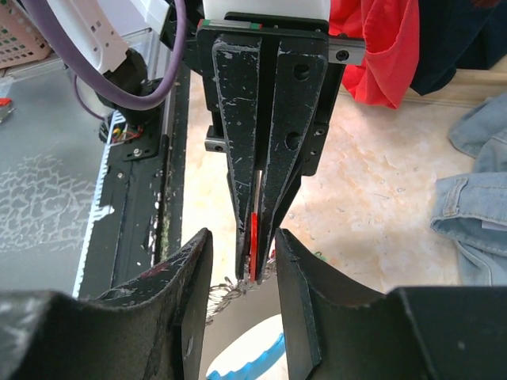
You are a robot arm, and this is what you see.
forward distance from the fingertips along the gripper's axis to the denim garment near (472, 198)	112 mm
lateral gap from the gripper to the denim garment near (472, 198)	223 mm right
